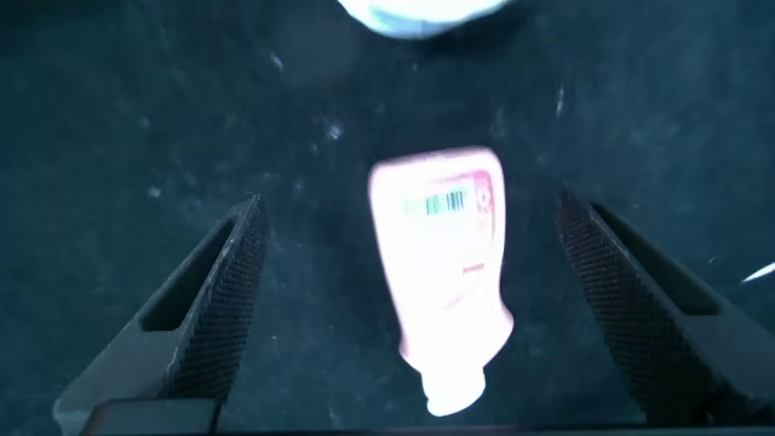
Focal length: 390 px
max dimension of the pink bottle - 4.2 in.
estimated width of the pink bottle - 1.7 in.
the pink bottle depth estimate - 5.7 in.
